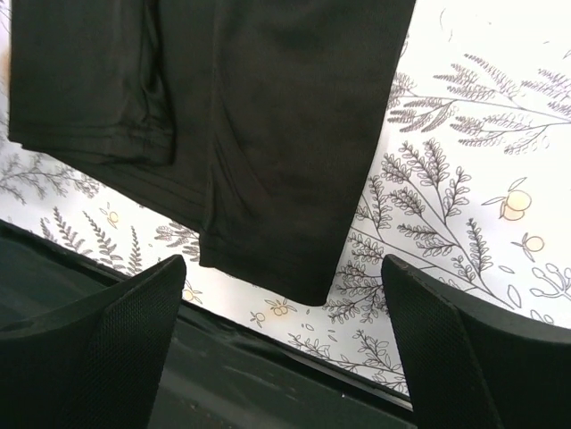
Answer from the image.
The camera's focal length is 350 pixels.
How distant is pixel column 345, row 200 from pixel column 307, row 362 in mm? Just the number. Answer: 101
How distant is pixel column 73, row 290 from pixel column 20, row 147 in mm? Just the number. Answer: 112
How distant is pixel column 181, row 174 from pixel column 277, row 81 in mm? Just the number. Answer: 78
